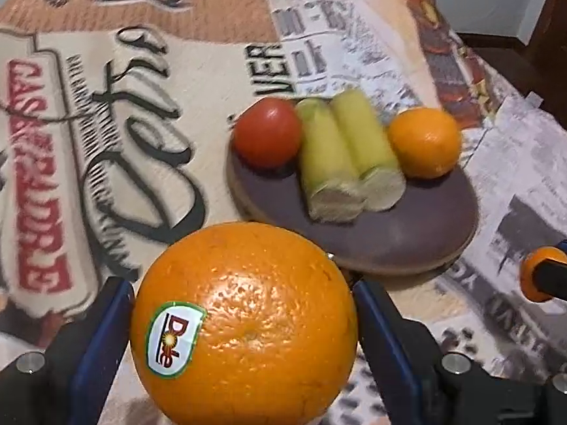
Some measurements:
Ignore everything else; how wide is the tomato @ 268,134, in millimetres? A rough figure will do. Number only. 49
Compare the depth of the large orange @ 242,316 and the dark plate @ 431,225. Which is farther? dark plate
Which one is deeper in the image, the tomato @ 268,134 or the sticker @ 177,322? tomato
